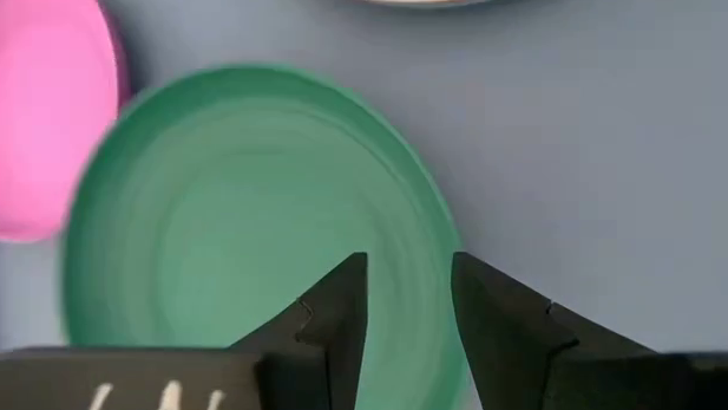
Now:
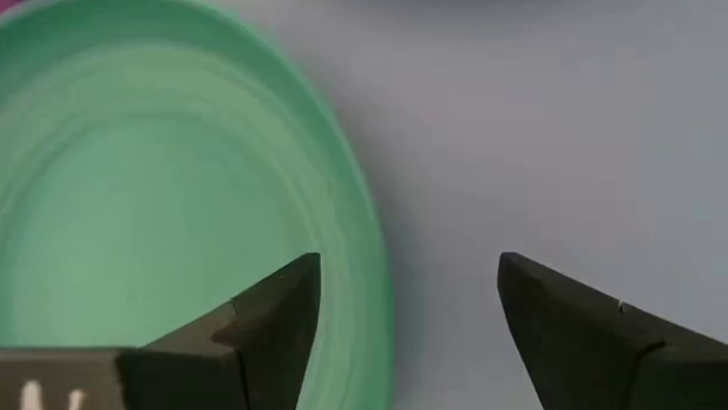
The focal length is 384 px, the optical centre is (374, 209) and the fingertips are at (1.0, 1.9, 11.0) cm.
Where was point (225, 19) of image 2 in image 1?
[302, 74]
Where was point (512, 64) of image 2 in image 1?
[515, 70]
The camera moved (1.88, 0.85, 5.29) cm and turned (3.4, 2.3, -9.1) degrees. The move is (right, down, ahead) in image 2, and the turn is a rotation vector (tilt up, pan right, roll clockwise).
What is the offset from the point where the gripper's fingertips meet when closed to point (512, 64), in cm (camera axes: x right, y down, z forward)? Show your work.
In image 1: (515, 70)
Lens distortion: small
Corrected for the turn = (515, 70) rotated by (-3.4, -2.3, 9.1) degrees = (513, 119)
Shift in y = 119 - 64 = 55 px
Pixels from centre = 119 - 209 = -90 px
Depth = (focal length · move down - pixels from centre · move ahead) / shift = (384 · 0.85 - (-90) · 5.29) / 55 = (326.4 - (-476.1)) / 55 = 802.5 / 55 = 14.6 cm
Right of the camera = (x - centre x) · depth / focal length = (512 - 374) · 14.6 / 384 = 5.2 cm
Down from the camera = (y - centre y) · depth / focal length = (64 - 209) · 14.6 / 384 = -5.5 cm
Offset = (right, down, depth) - fingertips = (5.2, -5.5, 14.6) - (1.0, 1.9, 11.0) = (4.2, -7.4, 3.6) cm
Between the fingers? no
